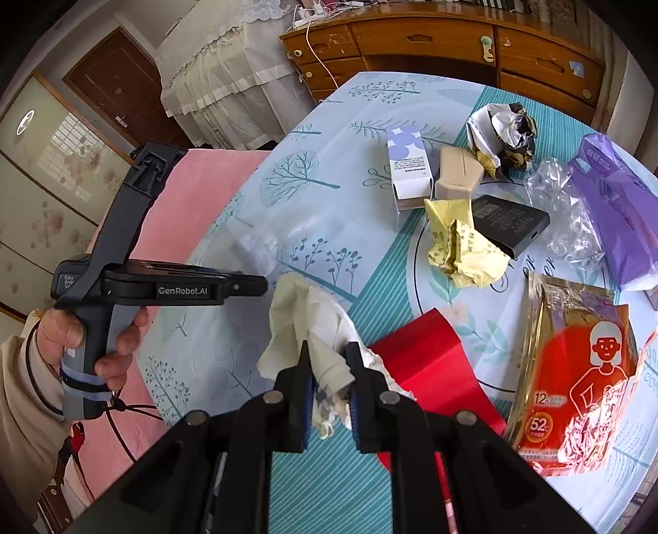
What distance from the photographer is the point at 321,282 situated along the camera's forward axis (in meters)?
0.23

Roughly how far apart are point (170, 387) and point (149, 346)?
0.09 metres

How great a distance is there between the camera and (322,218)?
0.26 m

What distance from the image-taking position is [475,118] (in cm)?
16.6

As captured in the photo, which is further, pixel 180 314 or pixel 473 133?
pixel 180 314

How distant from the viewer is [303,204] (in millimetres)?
275

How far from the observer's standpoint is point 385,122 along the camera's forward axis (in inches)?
11.41

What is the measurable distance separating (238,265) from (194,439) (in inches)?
9.39

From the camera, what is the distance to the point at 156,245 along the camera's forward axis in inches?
25.28

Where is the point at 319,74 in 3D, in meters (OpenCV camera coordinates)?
(-0.042, -0.832, 0.856)

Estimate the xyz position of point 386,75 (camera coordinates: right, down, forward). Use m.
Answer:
(0.104, -0.353, 0.355)

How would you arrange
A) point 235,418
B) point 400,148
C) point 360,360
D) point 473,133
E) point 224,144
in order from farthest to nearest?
point 224,144, point 400,148, point 473,133, point 360,360, point 235,418

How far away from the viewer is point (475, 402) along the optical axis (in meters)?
0.13

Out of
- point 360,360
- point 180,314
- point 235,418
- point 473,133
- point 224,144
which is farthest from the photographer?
point 224,144

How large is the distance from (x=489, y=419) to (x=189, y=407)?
0.947 ft

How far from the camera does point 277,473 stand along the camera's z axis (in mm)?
161

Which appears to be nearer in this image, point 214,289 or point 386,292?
point 214,289

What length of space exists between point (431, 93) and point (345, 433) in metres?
0.43

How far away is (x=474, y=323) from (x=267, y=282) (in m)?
0.18

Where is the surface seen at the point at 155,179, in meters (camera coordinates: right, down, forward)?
(-0.107, -0.056, 0.123)

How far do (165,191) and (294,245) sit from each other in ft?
2.73

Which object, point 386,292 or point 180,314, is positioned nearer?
point 386,292

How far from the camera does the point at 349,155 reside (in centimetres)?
28.4
